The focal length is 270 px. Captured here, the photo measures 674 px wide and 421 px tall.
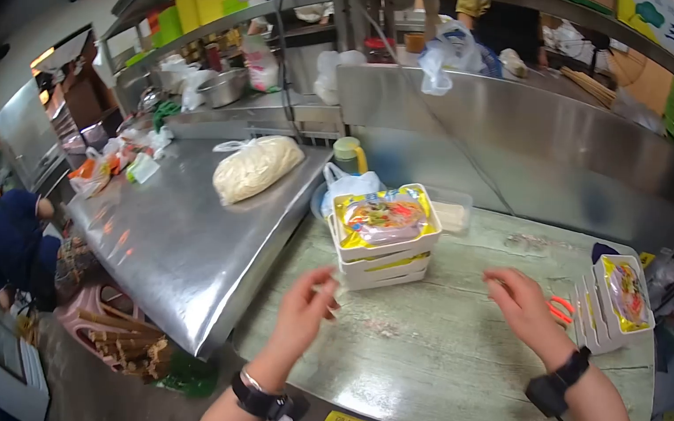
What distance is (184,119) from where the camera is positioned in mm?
1058

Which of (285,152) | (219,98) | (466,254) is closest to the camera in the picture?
(466,254)

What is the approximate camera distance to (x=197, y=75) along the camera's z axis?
2.580 feet

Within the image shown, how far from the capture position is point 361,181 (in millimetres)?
574

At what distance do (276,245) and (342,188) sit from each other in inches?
7.31

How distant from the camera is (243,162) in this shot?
62.3 cm

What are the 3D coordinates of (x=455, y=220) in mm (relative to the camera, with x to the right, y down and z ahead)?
(286, 22, 615)

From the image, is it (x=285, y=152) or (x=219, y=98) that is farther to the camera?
(x=219, y=98)

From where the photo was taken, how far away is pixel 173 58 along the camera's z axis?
4.017 feet

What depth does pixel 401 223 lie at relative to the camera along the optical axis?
41.4 centimetres

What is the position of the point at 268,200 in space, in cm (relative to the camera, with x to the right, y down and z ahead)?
(-16.4, -2.3, 63.9)

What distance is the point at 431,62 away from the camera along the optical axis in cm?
42.2

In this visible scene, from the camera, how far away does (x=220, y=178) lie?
2.074 ft

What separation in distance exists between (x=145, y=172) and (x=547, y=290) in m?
1.300

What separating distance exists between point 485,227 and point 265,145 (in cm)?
57.4

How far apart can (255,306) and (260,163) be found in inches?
12.75

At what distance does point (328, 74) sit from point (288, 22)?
930 millimetres

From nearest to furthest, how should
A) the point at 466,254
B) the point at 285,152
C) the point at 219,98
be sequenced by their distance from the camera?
the point at 466,254, the point at 285,152, the point at 219,98

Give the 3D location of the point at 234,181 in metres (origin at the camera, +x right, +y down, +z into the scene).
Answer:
(-0.241, -0.070, 0.606)

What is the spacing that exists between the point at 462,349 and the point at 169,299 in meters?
0.569

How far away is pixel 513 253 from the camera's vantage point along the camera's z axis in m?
0.526

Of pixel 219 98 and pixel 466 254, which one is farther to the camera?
pixel 219 98

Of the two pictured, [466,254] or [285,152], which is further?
[285,152]
